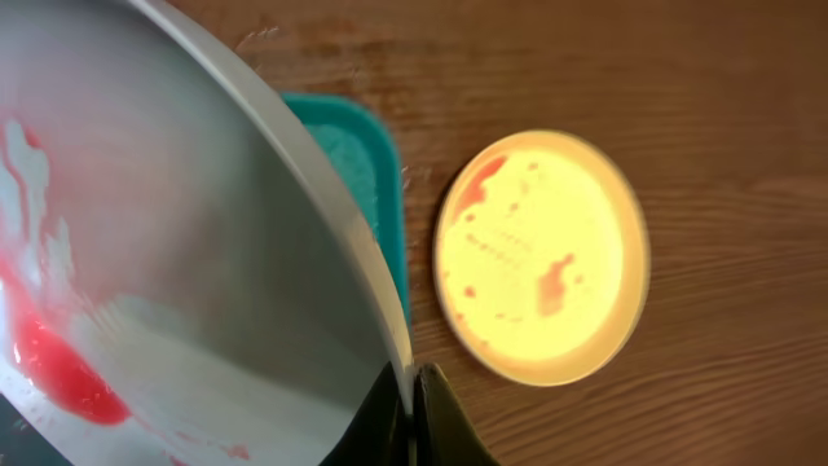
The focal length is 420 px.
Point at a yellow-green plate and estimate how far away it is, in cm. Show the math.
Position in the image: (541, 253)
Endpoints: (541, 130), (541, 386)
Apparent size = 386 - 130 = 256 px
Physical size ≈ 19.4 cm
Depth = focal length · physical size / apparent size = 420 · 19.4 / 256 = 31.8 cm
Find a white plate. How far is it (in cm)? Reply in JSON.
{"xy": [170, 259], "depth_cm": 11.9}
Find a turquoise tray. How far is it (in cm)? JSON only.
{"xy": [356, 148], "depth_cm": 28.8}
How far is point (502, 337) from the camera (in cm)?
31.1
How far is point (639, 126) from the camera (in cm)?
37.5
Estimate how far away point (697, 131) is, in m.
0.397
